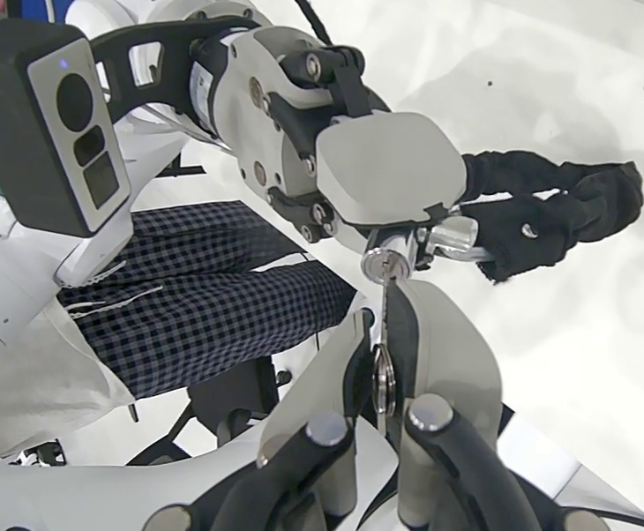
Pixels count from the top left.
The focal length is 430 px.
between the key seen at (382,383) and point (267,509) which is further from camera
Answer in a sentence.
The key seen at (382,383) is further away.
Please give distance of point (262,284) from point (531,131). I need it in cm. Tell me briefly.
Approximately 68.5 centimeters.
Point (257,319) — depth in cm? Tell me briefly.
Estimated at 91.3 centimeters.
